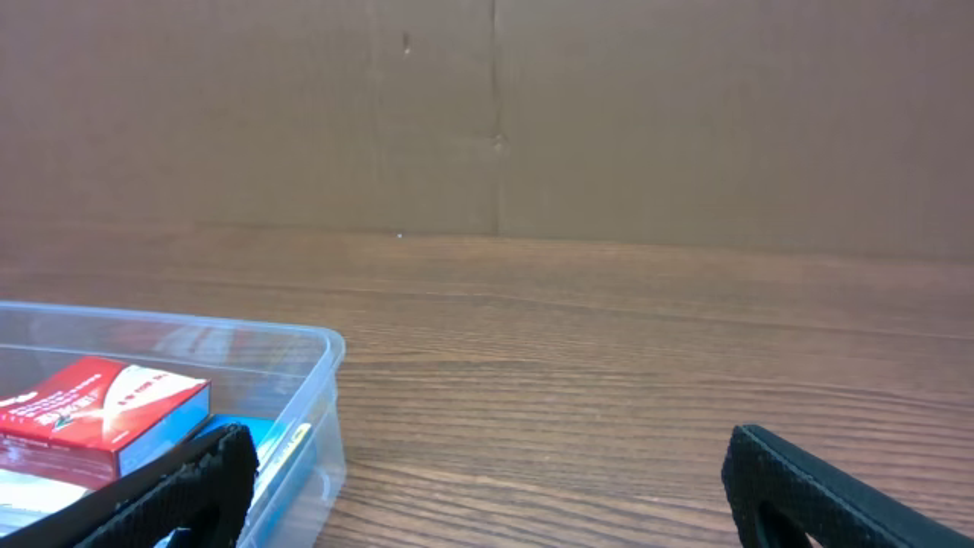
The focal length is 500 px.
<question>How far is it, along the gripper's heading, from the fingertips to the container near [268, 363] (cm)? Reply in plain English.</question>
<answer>16.9 centimetres from the fingertips.</answer>
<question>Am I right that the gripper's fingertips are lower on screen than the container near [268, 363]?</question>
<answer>Yes.</answer>
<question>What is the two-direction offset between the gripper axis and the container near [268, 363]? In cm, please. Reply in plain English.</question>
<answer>Go 12.7 centimetres left and 9.8 centimetres down.</answer>
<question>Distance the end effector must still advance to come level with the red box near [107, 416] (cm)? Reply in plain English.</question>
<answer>The red box near [107, 416] is 12.9 centimetres ahead.</answer>
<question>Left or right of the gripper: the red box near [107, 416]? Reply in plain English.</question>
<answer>It's left for the red box near [107, 416].</answer>
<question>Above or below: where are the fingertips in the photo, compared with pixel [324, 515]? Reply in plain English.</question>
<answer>In the photo, the fingertips are above pixel [324, 515].</answer>
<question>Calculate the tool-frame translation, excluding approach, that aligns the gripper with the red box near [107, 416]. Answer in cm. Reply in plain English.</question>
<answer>Shift 19.8 centimetres left and 10.5 centimetres down.</answer>
